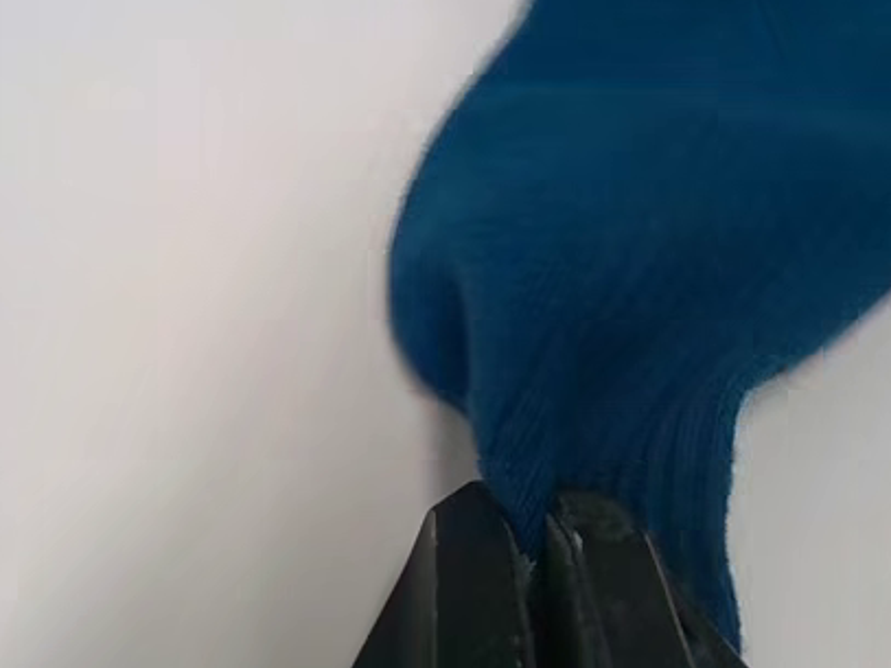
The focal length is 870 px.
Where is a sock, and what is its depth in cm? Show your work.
Pixel: (716, 139)
Endpoints: (469, 89), (871, 302)
Span in pixels = sqrt((871 - 469)^2 + (302 - 89)^2) = 455 px
Real span ≈ 7.2 cm
Depth = focal length * real span / span in pixels = 870 * 7.2 / 455 = 13.8 cm
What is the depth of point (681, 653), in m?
0.065
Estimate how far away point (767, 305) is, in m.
0.114
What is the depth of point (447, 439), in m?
0.110
